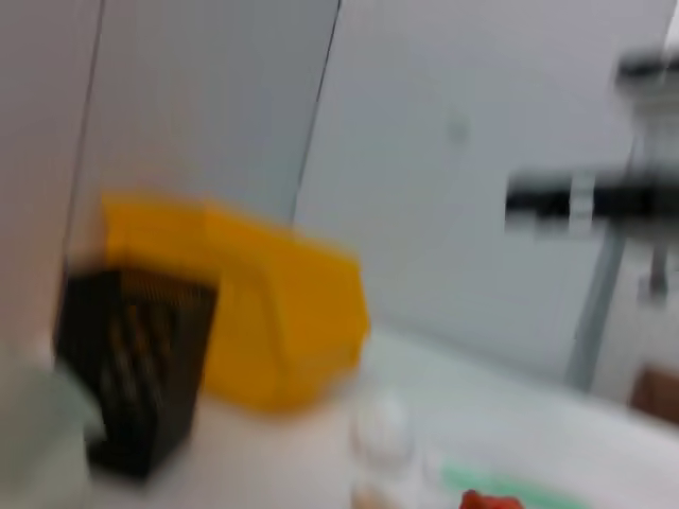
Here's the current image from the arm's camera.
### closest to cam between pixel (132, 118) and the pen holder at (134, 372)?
the pen holder at (134, 372)

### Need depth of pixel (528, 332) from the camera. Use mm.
838 millimetres

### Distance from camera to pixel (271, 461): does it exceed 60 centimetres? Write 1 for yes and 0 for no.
0

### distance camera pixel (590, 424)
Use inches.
26 inches

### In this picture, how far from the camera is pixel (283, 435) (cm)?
47 centimetres

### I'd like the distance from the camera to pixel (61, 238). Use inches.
22 inches

